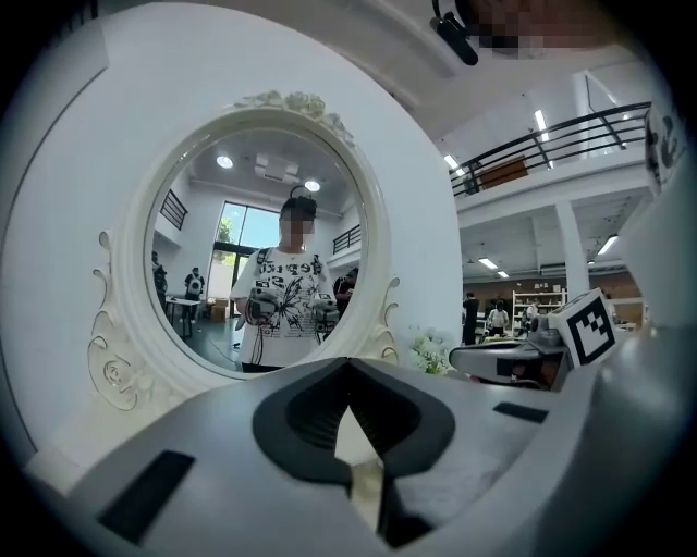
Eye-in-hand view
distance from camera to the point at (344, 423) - 11.0 inches
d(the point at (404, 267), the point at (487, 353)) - 13.4 inches
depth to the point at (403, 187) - 19.4 inches
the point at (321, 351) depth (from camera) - 12.1 inches
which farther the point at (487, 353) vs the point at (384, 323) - the point at (384, 323)
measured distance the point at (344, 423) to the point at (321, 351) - 6.7 inches
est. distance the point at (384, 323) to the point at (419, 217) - 15.7 inches
